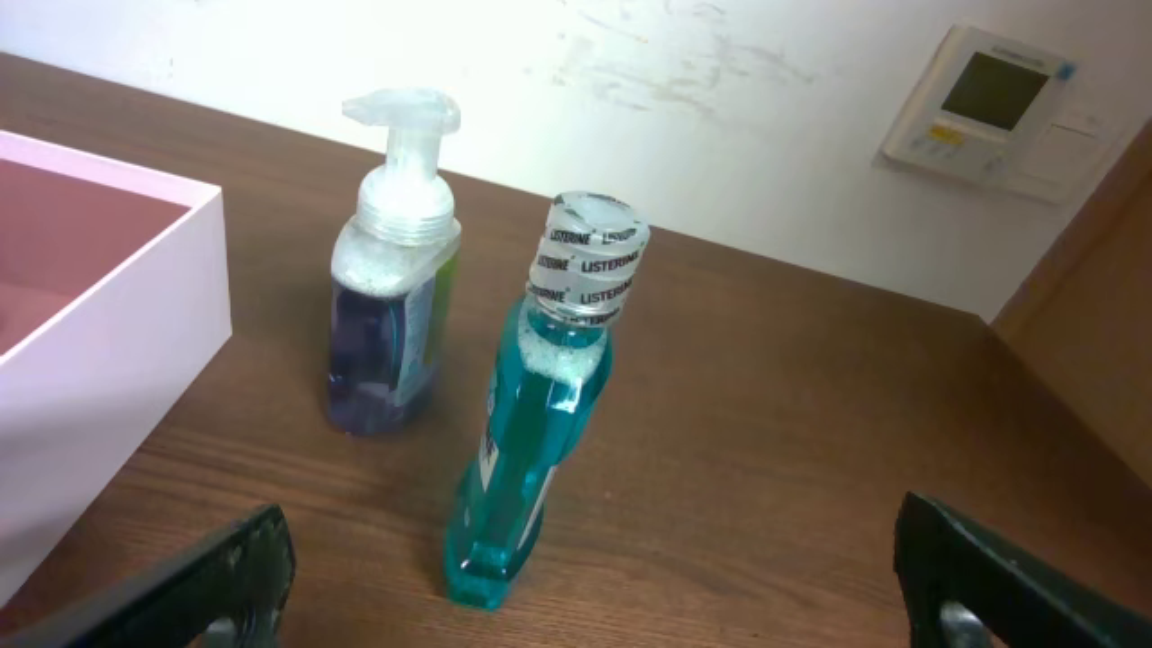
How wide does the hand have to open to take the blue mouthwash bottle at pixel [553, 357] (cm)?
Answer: 3.5 centimeters.
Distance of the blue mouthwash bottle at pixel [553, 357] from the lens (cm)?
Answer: 18.5 centimeters.
